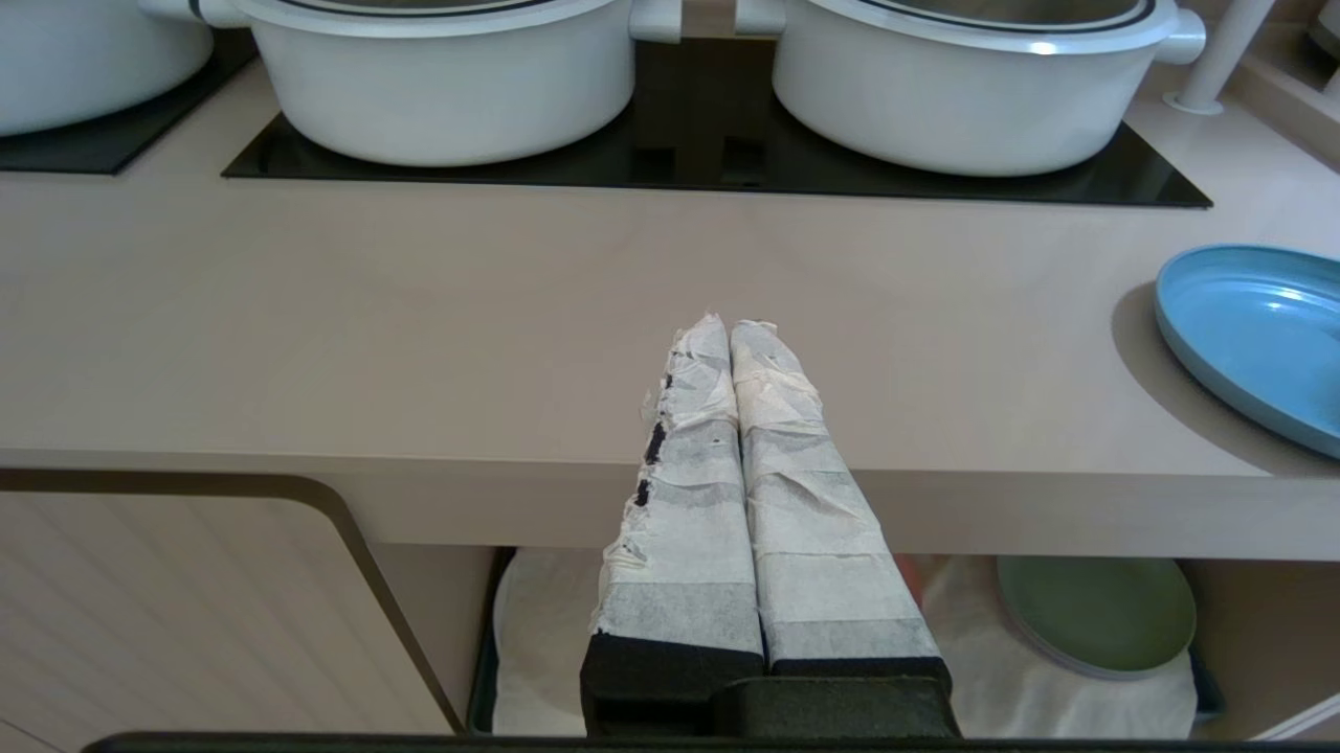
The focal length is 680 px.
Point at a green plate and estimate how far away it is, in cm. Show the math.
Position in the image: (1094, 613)
Edges: (1008, 613), (1196, 615)
Apparent size = √((1196 - 1008)² + (615 - 613)²) = 188 px
Physical size ≈ 19.9 cm
Distance = focal length · physical size / apparent size = 680 · 19.9 / 188 = 72.0 cm
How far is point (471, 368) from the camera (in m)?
0.40
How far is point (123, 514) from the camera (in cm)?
38.9
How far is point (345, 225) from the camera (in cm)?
49.7
